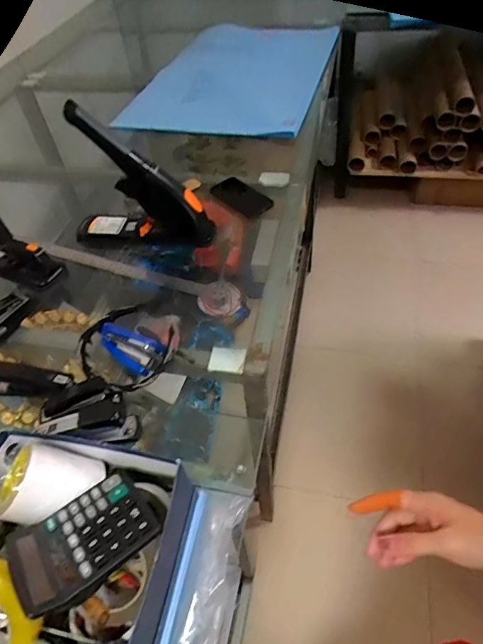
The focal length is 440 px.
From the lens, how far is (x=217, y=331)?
1908 mm

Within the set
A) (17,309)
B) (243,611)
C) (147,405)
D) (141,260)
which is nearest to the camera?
(17,309)

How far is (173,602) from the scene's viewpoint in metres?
0.561

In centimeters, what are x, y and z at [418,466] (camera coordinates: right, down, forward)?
(78.6, 64.1, 193.9)

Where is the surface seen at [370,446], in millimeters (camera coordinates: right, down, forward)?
(587, 571, 1991)

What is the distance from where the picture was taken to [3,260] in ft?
3.285

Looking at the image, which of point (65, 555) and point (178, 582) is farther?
point (178, 582)

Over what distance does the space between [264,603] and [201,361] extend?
102.1cm

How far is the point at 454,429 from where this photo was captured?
181.2 cm

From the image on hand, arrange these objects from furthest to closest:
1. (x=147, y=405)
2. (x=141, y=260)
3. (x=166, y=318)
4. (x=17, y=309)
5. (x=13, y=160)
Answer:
(x=13, y=160) > (x=166, y=318) > (x=147, y=405) > (x=141, y=260) > (x=17, y=309)

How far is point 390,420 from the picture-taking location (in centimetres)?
190.8

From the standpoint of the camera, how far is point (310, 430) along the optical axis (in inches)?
79.96

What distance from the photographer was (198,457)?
1.529 meters

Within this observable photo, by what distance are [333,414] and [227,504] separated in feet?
4.670

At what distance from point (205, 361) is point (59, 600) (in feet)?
1.460

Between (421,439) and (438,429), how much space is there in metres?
0.094

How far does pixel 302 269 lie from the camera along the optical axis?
2.255 metres

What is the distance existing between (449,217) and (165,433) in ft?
6.411

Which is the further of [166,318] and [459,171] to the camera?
[459,171]

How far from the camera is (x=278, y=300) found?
1.960 m

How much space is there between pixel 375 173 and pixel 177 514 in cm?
252.5

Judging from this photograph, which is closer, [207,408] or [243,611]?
[243,611]

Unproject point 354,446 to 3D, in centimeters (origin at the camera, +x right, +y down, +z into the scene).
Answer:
(52.0, 57.6, 200.8)
